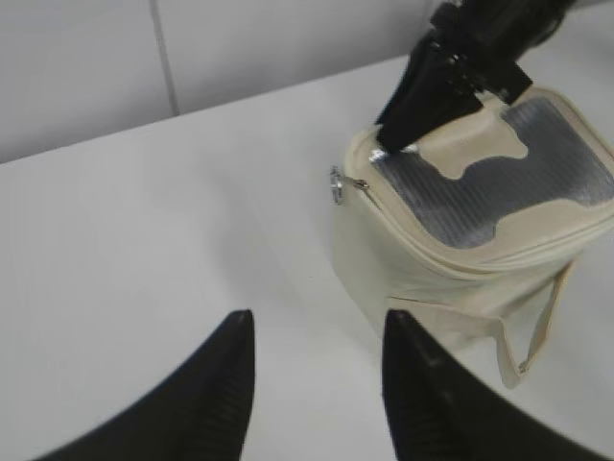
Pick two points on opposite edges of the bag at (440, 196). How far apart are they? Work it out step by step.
Physical span ≈ 18.8 cm
Edge pixels: (351, 143), (568, 272)
Span in pixels = √((568 - 351)² + (272 - 143)²) = 252 px
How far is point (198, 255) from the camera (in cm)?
45.3
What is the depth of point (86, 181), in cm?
51.0
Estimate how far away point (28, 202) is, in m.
0.491
